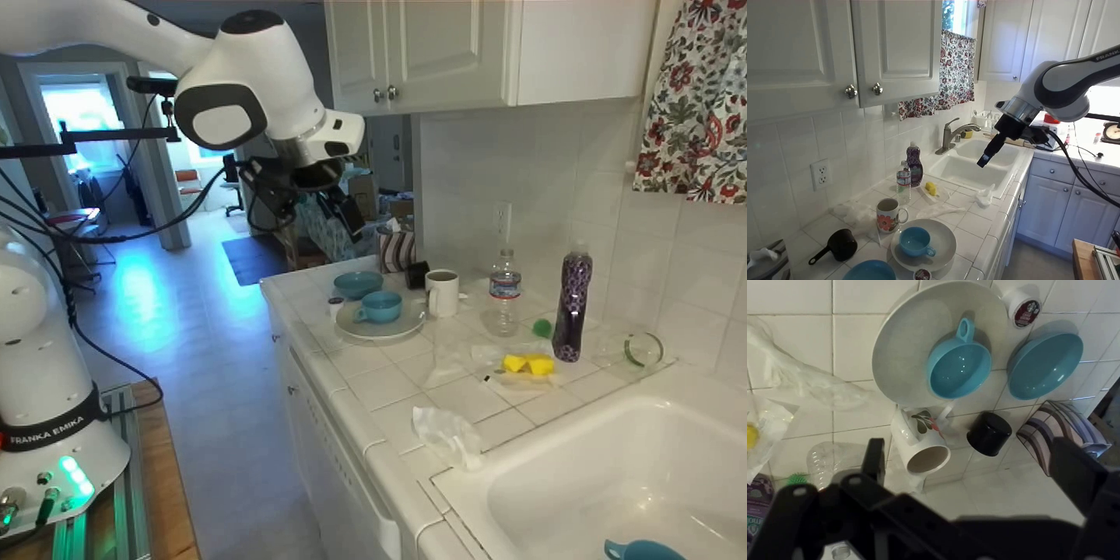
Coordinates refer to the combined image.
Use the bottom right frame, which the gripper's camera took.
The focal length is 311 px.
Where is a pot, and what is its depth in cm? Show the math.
Position in the image: (988, 433)
Edges: (976, 451), (1000, 416)
Span in pixels = sqrt((1000 - 976)^2 + (451 - 416)^2) = 42 px
Actual span: about 8.8 cm
Depth = focal length * actual span / span in pixels = 311 * 8.8 / 42 = 65.2 cm
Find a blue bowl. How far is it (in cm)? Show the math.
Position in the image: (1044, 365)
Edges: (1007, 383), (1082, 343)
Span in pixels = sqrt((1082 - 1007)^2 + (383 - 343)^2) = 85 px
Actual span: about 14.5 cm
Depth = focal length * actual span / span in pixels = 311 * 14.5 / 85 = 53.1 cm
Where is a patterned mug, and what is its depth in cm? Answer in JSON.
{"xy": [924, 442], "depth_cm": 50.1}
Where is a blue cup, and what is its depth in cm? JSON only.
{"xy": [961, 365], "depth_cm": 49.8}
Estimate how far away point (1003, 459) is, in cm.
83.5
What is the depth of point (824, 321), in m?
0.41
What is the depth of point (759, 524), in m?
0.50
